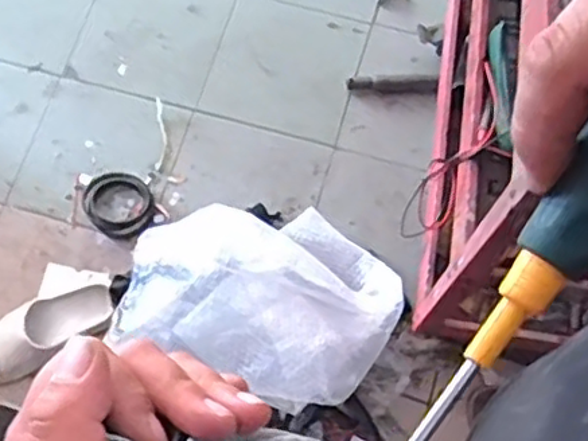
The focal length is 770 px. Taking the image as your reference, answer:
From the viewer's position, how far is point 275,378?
126.8 centimetres

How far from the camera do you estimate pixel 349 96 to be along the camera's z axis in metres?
1.578

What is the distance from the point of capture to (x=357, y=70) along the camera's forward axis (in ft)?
5.264

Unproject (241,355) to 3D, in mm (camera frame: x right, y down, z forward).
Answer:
(-86, 223, 1266)

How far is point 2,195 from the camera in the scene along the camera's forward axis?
154.2 centimetres

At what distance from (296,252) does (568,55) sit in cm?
112.3

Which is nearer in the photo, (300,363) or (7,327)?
(300,363)

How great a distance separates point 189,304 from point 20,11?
837 millimetres

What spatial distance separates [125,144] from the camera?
1.570 meters

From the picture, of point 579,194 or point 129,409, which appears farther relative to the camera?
point 129,409

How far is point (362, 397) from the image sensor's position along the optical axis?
54.38 inches

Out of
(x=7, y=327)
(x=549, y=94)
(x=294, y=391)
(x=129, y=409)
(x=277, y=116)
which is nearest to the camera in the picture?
(x=549, y=94)

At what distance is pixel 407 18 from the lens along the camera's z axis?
1644mm

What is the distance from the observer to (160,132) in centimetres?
157.4

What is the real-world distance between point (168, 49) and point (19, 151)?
37.4 cm

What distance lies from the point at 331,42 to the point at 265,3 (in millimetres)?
172

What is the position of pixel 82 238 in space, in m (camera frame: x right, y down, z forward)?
(-0.416, 0.036, 1.513)

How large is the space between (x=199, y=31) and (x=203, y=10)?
5.7 cm

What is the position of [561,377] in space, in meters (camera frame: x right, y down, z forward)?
(0.132, 0.077, 0.379)

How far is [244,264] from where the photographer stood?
1.313m

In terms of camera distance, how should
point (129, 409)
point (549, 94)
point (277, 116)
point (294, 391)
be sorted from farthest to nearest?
point (277, 116)
point (294, 391)
point (129, 409)
point (549, 94)

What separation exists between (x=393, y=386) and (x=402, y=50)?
2.300 ft

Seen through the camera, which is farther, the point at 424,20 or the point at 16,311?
the point at 424,20
